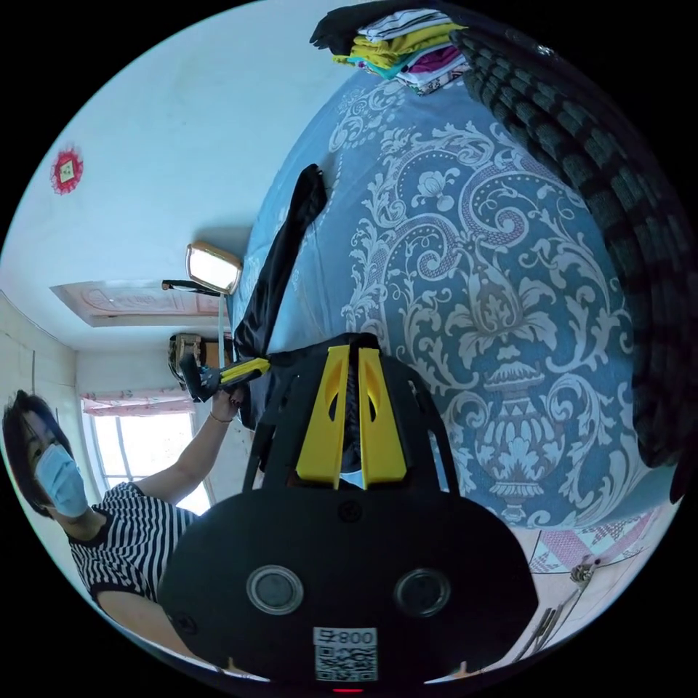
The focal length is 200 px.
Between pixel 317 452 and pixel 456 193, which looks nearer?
pixel 317 452

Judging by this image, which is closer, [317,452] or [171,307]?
[317,452]

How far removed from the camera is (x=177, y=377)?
75.05 inches

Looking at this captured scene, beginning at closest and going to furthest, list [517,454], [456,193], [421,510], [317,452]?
[421,510] → [317,452] → [517,454] → [456,193]

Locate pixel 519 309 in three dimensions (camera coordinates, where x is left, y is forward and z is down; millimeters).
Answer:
(-110, 104, -29)

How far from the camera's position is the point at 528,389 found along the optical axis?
0.100 m

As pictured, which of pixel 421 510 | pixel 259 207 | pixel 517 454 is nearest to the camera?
pixel 421 510

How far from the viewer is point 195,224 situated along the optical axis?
0.647 meters

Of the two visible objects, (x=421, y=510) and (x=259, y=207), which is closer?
(x=421, y=510)

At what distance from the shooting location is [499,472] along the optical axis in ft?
0.354

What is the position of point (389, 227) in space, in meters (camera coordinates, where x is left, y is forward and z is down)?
(-0.041, 0.189, -0.134)

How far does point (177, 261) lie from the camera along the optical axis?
831 mm

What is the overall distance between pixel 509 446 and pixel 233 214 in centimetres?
107.6

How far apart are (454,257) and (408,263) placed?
4.6 centimetres

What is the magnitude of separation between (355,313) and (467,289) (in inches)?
5.24

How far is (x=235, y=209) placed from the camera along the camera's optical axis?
0.655 m

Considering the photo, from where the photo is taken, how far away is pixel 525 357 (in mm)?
102

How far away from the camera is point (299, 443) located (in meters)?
0.066

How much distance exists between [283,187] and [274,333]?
441 millimetres

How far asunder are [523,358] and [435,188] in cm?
16.3

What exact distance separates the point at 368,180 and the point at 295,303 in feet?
0.820

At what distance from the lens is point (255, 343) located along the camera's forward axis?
2.040 ft

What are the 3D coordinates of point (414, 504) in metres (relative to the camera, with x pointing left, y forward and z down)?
(-0.017, 0.045, 0.041)
